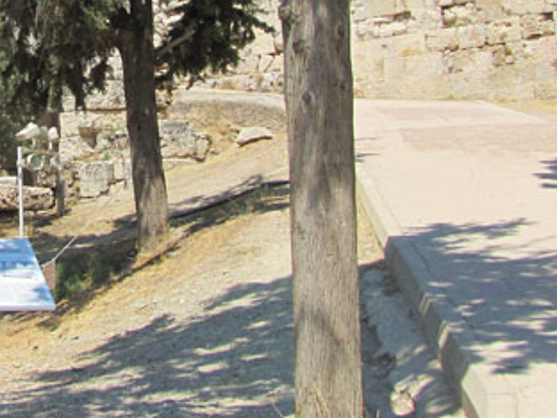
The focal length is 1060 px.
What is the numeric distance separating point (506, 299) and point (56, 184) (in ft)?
36.4

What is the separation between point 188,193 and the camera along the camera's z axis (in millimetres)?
15278

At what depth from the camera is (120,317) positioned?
9898mm

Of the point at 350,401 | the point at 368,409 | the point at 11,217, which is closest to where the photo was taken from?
the point at 350,401

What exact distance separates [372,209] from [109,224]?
5.67 m

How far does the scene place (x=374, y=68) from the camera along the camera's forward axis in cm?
2061

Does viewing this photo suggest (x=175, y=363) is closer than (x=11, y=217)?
Yes

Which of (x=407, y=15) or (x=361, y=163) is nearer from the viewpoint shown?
(x=361, y=163)

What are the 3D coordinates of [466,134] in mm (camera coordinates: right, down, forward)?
(2585, -1028, 14914)

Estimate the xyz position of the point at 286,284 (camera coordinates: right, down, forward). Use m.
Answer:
(0.07, 0.66, 9.36)

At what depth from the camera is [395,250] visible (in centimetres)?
867

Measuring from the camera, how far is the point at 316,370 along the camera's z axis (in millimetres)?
5206

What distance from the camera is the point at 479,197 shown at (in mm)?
10984

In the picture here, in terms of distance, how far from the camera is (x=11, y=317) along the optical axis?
444 inches

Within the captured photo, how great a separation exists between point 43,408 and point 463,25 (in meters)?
13.9

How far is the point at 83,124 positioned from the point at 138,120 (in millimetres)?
7407

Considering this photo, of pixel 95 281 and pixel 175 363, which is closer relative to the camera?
pixel 175 363

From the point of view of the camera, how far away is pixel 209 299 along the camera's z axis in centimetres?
956

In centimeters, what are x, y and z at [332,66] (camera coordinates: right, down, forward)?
(26, -69, 520)

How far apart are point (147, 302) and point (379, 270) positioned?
7.89 ft

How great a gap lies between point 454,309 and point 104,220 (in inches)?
368

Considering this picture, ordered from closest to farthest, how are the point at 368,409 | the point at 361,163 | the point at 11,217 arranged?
the point at 368,409
the point at 361,163
the point at 11,217

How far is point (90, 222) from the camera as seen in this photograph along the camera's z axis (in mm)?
15601
